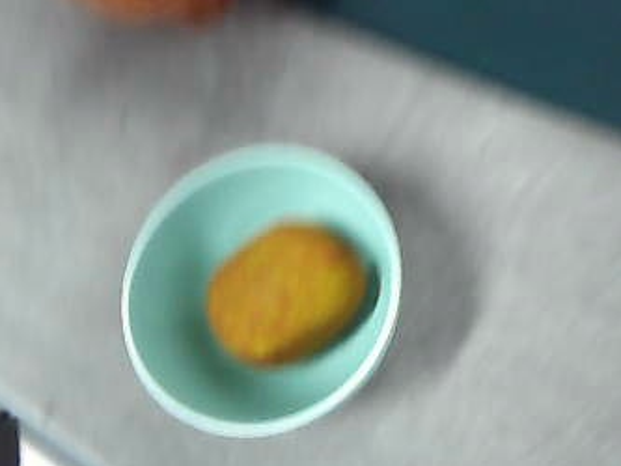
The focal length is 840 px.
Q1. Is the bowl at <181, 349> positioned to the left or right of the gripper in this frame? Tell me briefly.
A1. Measured against the claw, the bowl at <181, 349> lies left.

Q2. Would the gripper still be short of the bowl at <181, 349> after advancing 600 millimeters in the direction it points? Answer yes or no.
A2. No

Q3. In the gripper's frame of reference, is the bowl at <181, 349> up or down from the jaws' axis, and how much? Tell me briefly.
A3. It's 111 millimeters down in the gripper's frame.

